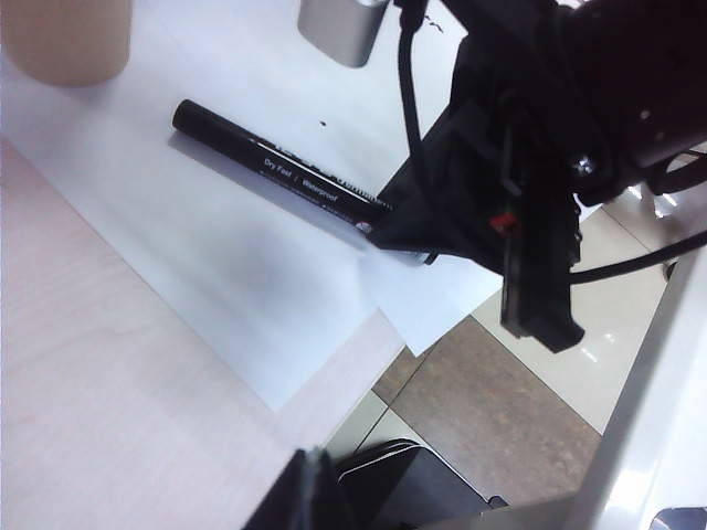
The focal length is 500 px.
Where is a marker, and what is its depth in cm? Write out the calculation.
Location: (265, 166)
Edges: (176, 111), (377, 218)
Span in pixels = √((377 - 176)² + (218 - 111)²) = 228 px
Actual span ≈ 10.3 cm
Distance from the camera = focal length × actual span / span in pixels = 500 × 10.3 / 228 = 22.6 cm
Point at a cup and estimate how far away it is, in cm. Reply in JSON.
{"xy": [67, 38], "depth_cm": 20.0}
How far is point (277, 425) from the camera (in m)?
0.20
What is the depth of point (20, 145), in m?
0.21
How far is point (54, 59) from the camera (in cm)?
20.7
